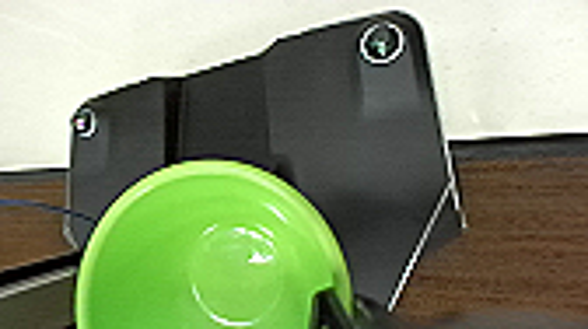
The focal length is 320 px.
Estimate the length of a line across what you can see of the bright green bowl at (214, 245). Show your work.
Physical span ~ 12.1 cm
Opposite edges: (89, 245), (337, 245)
Span in pixels = 337 - 89 = 248 px
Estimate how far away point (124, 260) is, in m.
0.16
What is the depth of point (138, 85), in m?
0.57
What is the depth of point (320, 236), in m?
0.16
